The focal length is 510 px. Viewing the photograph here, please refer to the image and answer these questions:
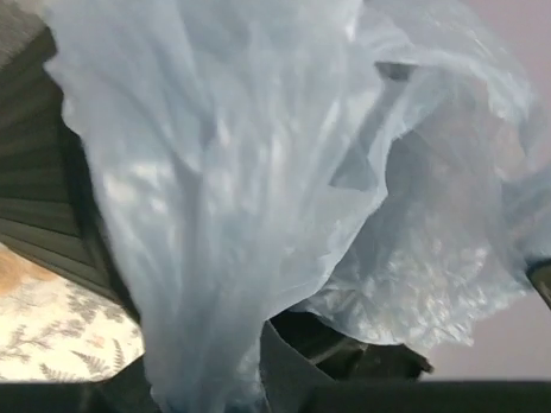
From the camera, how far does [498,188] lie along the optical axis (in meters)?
0.240

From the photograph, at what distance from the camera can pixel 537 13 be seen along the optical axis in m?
0.796

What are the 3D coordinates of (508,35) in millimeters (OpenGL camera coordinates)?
(354, 260, -823)

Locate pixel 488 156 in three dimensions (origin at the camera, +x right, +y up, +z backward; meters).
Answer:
(0.094, 0.022, -0.236)

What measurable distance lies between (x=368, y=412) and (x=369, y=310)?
9.74 inches

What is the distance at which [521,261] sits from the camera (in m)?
0.244

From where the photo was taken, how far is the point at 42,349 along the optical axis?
0.426 meters

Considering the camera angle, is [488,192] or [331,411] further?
[488,192]

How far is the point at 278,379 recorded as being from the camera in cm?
8.6

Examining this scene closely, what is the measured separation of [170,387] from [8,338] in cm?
39.6

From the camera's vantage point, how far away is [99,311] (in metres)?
0.466

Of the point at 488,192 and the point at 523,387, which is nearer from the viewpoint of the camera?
the point at 523,387

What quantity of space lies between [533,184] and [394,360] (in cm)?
40.1

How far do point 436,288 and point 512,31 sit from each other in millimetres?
694

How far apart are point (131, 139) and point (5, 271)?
1.197 ft

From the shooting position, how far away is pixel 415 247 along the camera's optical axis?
25.8cm

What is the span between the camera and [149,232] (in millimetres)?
100

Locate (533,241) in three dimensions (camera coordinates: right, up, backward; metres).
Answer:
(0.116, -0.016, -0.239)

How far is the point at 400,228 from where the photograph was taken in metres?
0.257

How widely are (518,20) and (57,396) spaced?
0.916m
